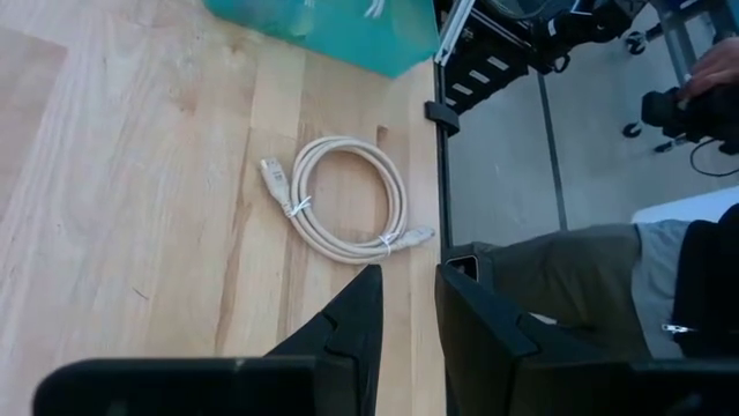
1. Under 56 cm from my fingertips to the teal tray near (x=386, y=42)?
Yep.
